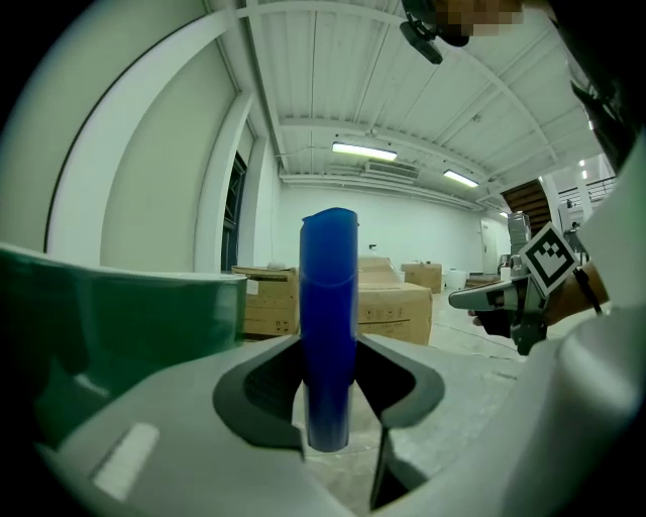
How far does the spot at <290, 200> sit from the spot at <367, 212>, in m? 1.84
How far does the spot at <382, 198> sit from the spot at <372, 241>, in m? 1.16
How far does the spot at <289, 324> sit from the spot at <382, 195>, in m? 3.70
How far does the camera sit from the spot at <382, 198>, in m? 3.53
